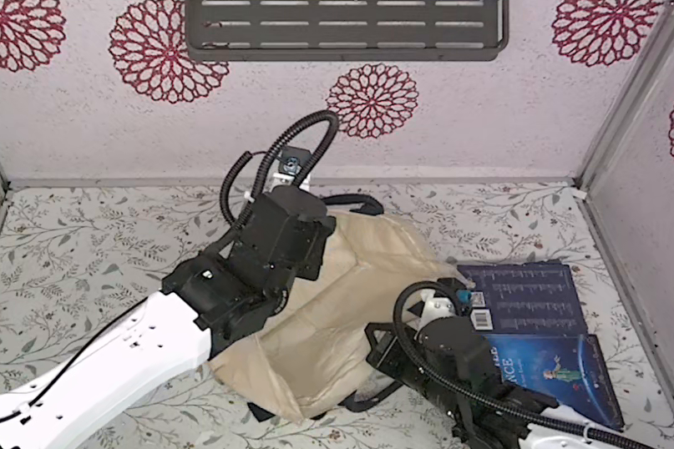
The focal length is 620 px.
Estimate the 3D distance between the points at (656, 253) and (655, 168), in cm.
14.8
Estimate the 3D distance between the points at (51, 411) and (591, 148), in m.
1.144
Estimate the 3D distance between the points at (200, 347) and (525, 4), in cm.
81.5
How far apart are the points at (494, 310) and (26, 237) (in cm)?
83.1
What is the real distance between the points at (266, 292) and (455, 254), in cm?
65.4
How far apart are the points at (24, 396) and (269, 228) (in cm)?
24.2
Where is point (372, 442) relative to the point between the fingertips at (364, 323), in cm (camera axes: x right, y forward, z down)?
1.8, 4.7, 18.0
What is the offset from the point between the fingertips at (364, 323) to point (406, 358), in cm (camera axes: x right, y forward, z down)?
1.4, -19.4, 1.2
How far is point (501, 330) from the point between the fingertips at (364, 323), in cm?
24.6
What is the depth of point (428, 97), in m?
1.146
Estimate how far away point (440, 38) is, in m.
0.955
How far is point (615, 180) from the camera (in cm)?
121.8
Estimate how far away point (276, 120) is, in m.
1.175
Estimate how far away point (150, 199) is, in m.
1.216
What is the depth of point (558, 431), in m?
0.580
